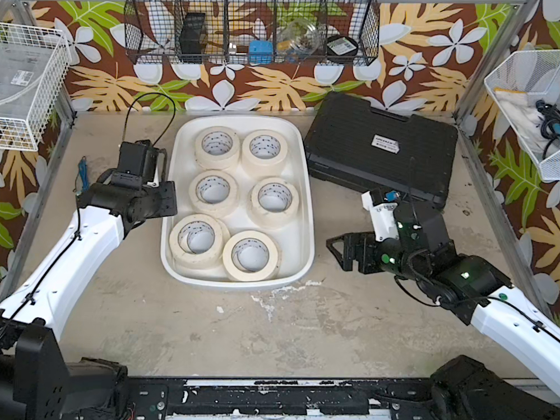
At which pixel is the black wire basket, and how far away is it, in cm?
(185, 26), 101.5 cm
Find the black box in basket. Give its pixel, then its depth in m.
(192, 27), 1.018 m
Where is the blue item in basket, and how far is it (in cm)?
(261, 51), 96.9 cm
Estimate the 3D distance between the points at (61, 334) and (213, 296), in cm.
45.9
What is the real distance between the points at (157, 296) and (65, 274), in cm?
43.9
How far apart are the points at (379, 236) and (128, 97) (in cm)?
84.6
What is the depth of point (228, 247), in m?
0.878
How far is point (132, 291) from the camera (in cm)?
89.5
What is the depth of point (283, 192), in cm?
99.6
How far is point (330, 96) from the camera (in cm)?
120.2
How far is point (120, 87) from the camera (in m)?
1.211
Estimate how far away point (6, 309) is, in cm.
43.3
